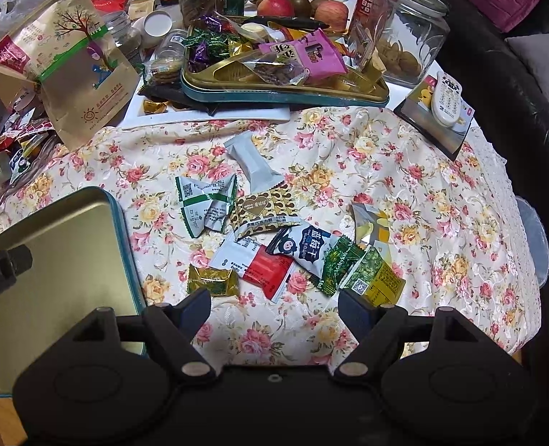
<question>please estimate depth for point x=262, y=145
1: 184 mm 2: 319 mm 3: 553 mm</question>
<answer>2</answer>
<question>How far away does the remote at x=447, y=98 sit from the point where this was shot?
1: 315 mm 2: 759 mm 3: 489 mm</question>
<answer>1</answer>
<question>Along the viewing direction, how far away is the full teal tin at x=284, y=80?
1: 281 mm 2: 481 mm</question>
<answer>1</answer>
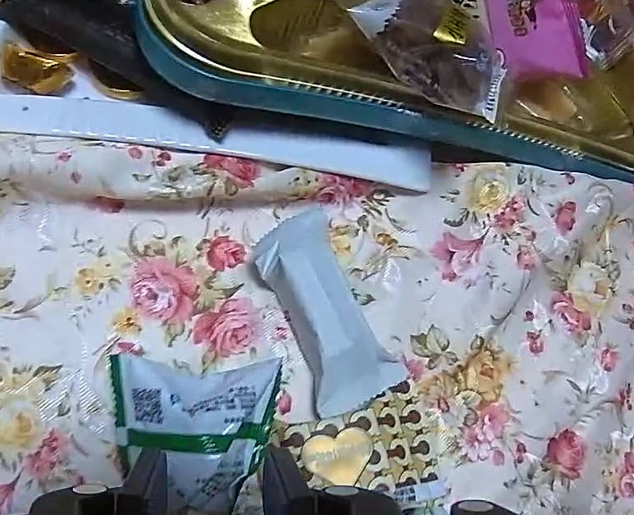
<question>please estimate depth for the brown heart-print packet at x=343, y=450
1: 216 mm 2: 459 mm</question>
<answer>1</answer>
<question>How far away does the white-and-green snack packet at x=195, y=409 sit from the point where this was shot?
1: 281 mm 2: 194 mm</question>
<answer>2</answer>
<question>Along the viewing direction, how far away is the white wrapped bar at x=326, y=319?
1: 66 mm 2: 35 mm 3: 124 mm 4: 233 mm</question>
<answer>4</answer>
